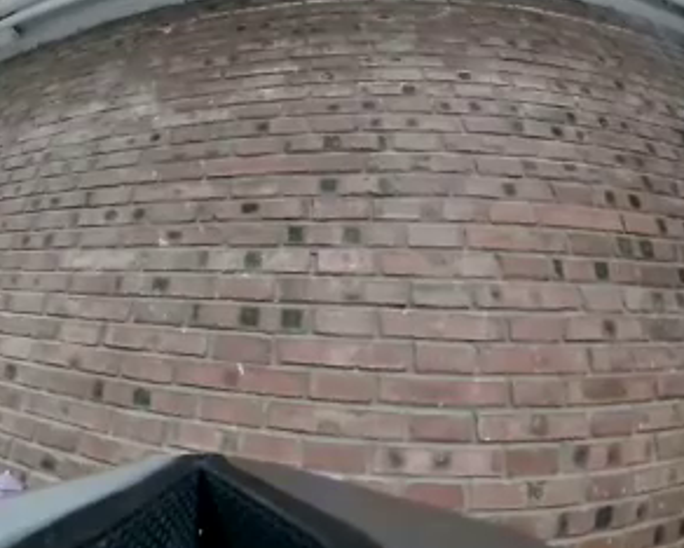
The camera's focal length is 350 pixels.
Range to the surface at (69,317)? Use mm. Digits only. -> 612
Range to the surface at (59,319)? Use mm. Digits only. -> 607
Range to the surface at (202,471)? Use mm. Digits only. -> 92
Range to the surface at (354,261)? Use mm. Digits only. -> 715
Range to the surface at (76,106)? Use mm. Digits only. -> 857
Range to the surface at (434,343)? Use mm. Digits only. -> 672
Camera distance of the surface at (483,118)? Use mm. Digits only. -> 885
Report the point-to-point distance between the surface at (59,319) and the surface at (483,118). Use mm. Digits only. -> 1122
